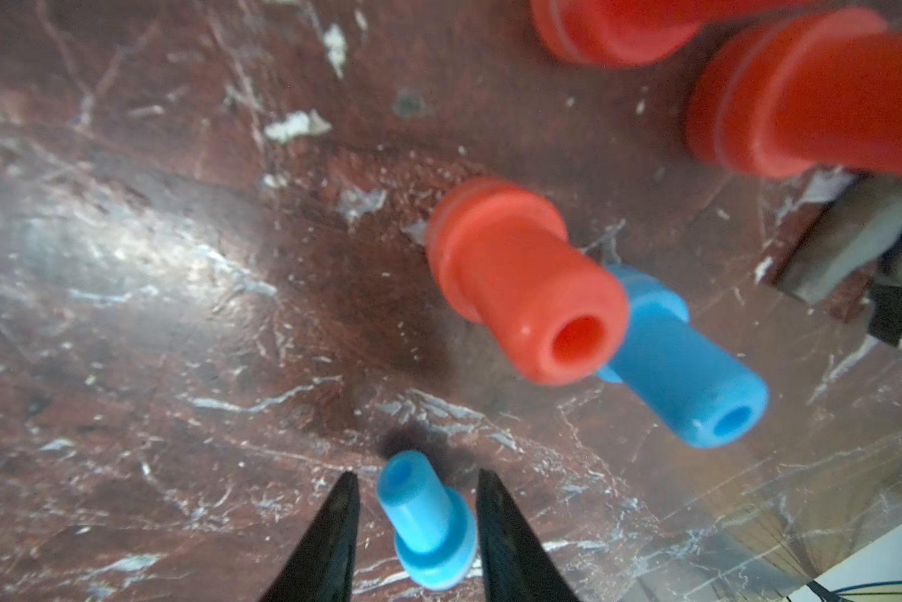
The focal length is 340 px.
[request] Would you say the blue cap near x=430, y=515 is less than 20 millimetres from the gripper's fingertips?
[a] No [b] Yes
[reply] [b]
